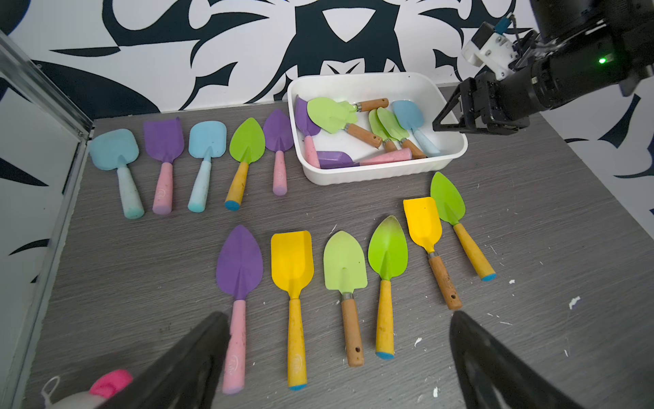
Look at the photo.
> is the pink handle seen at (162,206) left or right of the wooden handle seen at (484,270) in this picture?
left
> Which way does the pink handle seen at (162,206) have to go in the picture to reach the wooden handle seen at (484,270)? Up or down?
down
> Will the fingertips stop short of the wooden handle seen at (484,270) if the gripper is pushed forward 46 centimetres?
no
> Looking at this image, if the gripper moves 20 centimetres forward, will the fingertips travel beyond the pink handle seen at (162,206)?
no
